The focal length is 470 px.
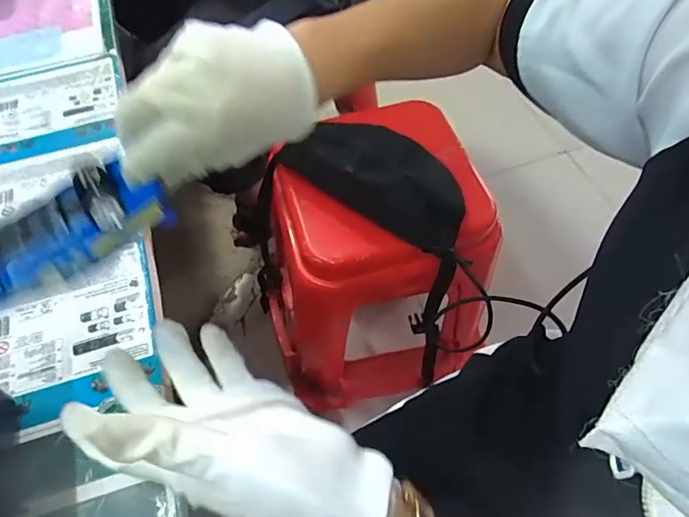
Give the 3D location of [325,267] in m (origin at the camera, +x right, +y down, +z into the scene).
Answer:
(-0.027, 0.014, 0.639)

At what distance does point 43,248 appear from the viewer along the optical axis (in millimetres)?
255

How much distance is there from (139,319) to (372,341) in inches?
31.80

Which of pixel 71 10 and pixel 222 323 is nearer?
pixel 71 10

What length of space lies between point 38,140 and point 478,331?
0.76 metres

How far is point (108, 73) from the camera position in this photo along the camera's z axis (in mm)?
522

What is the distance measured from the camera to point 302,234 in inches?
25.76

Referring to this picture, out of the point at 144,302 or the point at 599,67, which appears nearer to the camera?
the point at 599,67

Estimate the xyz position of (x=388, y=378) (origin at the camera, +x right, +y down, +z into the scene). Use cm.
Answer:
(8.2, 23.4, 91.1)

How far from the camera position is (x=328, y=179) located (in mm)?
636

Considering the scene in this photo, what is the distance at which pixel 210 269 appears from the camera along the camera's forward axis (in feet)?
3.85

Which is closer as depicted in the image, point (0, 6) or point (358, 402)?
point (0, 6)

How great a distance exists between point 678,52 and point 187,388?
31.7 cm

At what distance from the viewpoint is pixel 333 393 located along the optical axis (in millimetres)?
925

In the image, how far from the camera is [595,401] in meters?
0.45

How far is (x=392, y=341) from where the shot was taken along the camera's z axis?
109.5 cm

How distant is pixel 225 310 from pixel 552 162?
1.05m

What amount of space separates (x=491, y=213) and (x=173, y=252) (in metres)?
0.75

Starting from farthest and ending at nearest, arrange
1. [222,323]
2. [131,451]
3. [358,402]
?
1. [222,323]
2. [358,402]
3. [131,451]

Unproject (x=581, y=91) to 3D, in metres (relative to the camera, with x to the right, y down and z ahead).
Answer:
(0.154, -0.109, 0.325)

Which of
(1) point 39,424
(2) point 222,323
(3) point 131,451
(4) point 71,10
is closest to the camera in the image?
(3) point 131,451

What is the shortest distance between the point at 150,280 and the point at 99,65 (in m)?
0.32

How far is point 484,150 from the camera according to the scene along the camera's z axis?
1.38 meters
